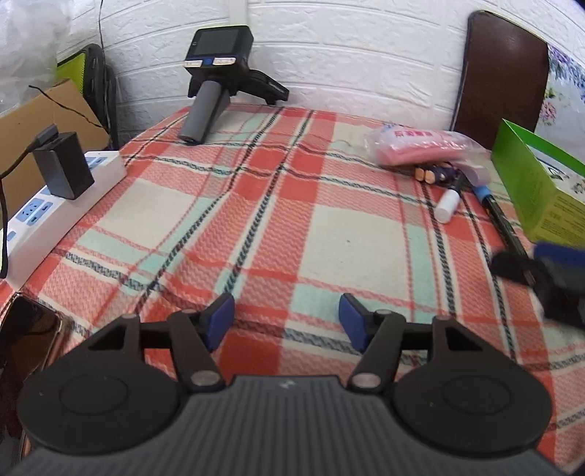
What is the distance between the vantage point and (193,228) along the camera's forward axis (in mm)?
205

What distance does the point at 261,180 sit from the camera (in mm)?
250

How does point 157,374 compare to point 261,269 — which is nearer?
point 157,374

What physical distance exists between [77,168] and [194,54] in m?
0.228

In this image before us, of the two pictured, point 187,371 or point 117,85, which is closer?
point 187,371

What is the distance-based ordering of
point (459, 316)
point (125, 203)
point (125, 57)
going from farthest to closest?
point (125, 57), point (125, 203), point (459, 316)

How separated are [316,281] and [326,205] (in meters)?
0.078

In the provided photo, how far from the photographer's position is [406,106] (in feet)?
1.291

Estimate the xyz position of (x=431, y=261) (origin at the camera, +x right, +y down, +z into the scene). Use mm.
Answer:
(111, 19, 185)

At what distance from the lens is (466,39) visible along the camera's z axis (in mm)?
277

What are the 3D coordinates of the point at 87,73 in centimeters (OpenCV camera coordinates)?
(-39.9, -32.8, 36.7)

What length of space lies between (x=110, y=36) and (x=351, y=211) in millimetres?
617

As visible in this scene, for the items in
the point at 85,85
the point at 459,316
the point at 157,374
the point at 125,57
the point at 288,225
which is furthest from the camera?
the point at 125,57

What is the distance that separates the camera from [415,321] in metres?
0.150

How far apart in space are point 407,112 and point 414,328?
0.430 meters

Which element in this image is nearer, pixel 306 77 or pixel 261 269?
pixel 261 269

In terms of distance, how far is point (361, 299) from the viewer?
0.162 metres

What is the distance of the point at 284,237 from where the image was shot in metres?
0.198

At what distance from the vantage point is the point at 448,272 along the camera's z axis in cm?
17.6

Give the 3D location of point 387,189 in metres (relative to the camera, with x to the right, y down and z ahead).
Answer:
(0.098, -0.045, 0.248)

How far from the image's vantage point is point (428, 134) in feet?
0.758

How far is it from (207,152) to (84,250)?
174 millimetres

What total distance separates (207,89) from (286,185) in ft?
0.619
